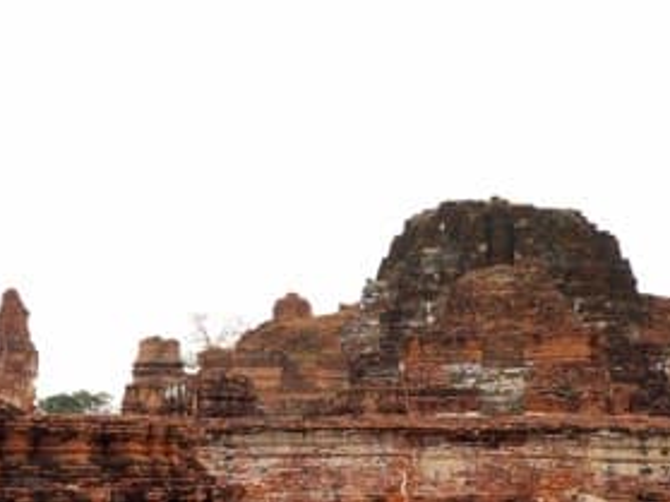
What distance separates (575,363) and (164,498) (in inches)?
429

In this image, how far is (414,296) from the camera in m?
31.4

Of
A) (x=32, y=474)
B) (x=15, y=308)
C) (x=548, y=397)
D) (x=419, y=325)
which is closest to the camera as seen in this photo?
(x=32, y=474)

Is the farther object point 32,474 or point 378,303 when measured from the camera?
point 378,303

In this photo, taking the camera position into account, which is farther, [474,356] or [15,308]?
[15,308]

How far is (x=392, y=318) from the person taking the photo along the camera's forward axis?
31.0m

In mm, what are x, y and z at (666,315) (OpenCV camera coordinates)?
(8072, 1580, 33234)

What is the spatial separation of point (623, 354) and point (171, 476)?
573 inches

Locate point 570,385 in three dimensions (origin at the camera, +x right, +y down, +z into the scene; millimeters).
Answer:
(3824, 2193, 22320)

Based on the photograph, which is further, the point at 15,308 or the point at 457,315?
the point at 15,308

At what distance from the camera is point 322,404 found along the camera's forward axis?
31085 millimetres

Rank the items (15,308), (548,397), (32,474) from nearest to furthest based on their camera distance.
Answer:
(32,474), (548,397), (15,308)

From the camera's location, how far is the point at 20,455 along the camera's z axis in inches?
578

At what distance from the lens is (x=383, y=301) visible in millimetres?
31753

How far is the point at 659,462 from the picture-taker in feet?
58.0

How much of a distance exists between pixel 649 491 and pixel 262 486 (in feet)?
16.4

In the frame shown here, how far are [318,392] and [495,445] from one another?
20283 mm

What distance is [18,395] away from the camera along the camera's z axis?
42.1 metres

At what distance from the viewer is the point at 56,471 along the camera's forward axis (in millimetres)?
14647

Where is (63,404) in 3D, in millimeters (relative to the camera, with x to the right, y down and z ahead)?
(-13830, 7918, 73155)

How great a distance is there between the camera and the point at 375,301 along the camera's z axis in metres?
31.9

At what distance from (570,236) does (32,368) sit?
1847cm

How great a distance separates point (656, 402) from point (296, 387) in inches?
586
